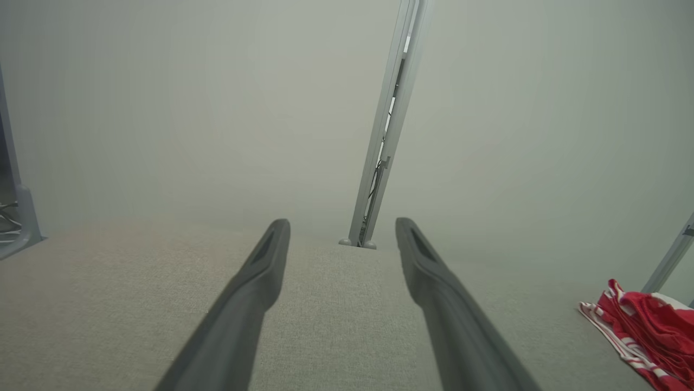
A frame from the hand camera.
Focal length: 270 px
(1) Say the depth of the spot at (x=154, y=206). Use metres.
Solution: 0.729
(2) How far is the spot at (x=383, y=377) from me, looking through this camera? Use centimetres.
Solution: 24.1
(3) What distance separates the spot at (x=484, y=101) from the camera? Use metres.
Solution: 0.671
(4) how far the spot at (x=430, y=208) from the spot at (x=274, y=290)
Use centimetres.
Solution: 74.1
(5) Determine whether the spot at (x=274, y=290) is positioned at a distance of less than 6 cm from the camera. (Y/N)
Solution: N
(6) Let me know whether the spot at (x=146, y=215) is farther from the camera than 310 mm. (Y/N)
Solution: Y
